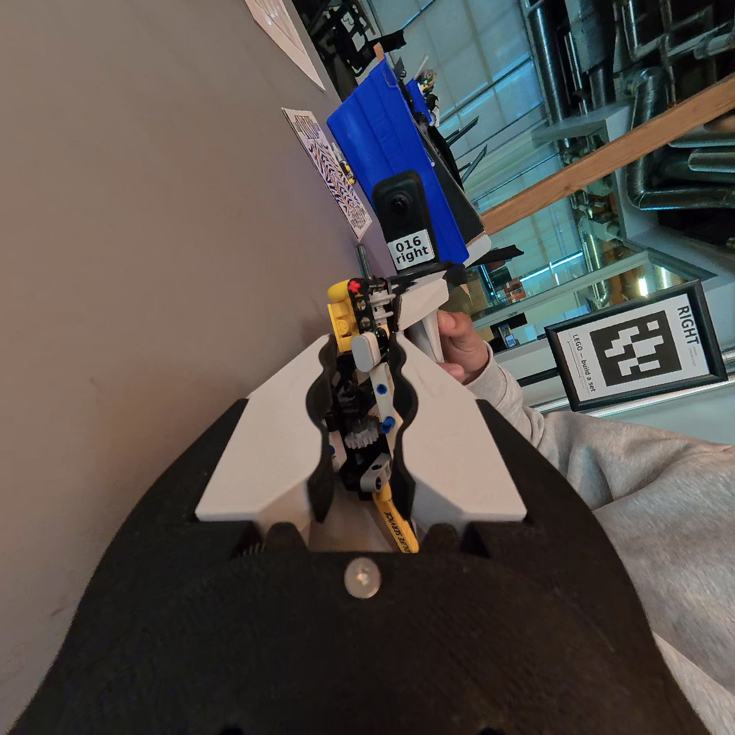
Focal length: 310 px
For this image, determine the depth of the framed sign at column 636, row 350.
75.4 cm
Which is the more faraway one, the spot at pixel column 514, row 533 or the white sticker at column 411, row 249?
the white sticker at column 411, row 249
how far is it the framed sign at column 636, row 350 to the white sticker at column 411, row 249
77.0 cm
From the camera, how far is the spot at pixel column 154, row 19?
18.2 cm
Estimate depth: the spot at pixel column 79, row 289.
9.9 cm
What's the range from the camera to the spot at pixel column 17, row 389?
7.9 cm
